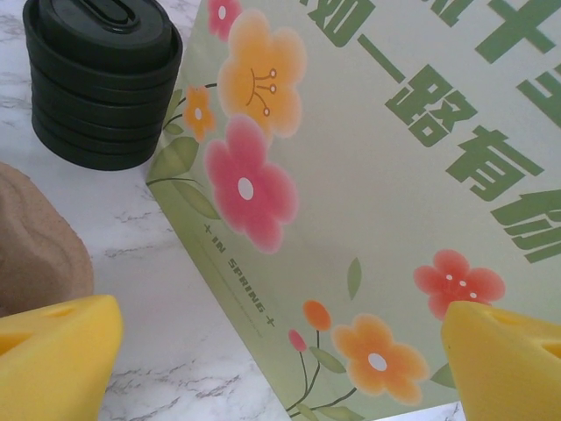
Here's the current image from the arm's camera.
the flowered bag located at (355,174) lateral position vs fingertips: Right: 3 centimeters
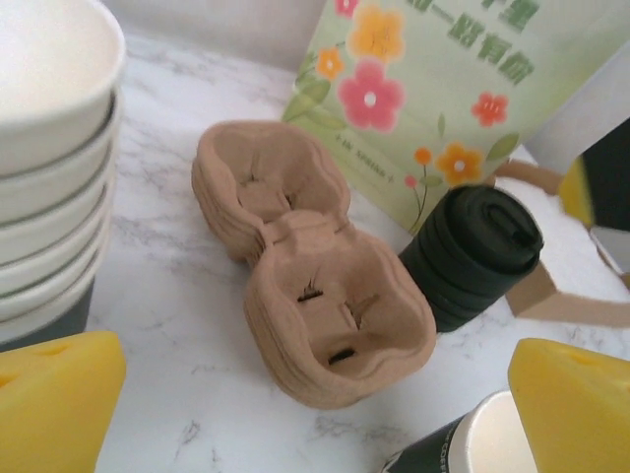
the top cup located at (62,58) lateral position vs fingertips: Left: 8 centimeters
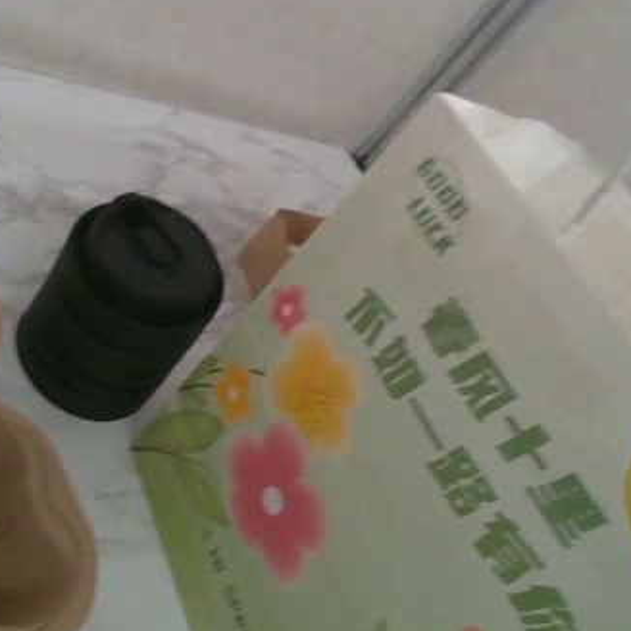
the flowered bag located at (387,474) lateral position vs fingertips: Right: 5 centimeters
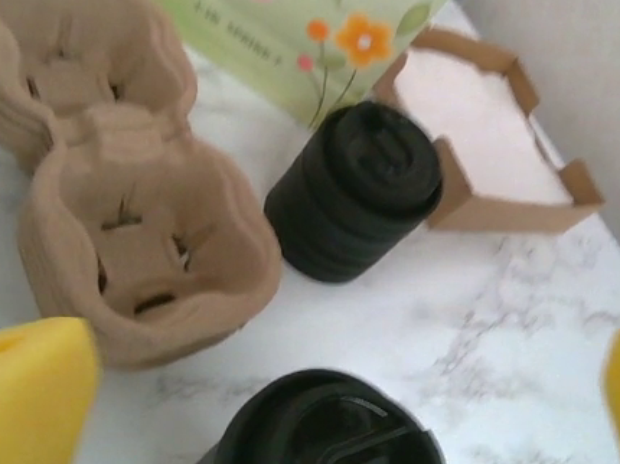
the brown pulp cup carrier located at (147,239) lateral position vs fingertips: Left: 11 centimeters
